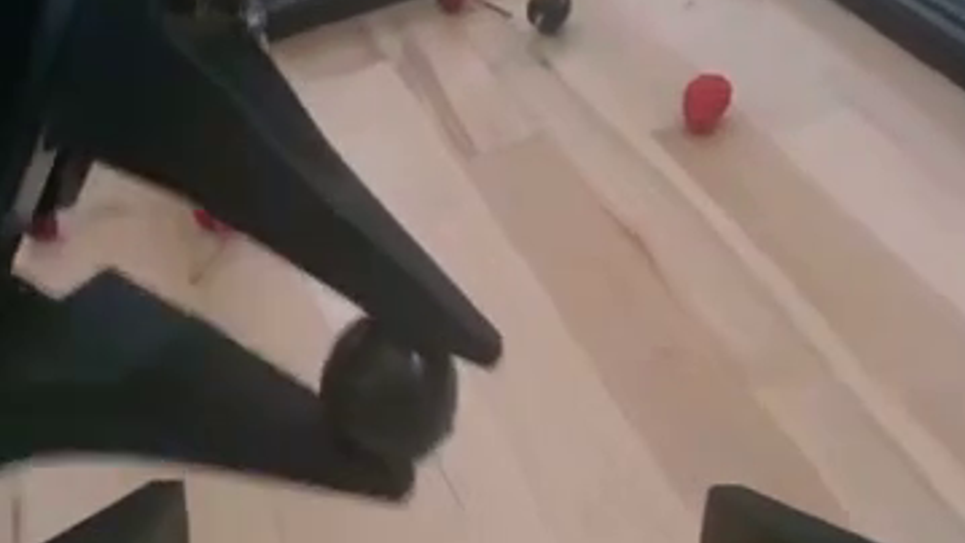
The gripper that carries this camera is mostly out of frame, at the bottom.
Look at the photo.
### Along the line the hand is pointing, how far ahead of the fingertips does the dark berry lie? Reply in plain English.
It's 4 centimeters.

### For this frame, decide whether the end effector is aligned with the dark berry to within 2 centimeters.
yes

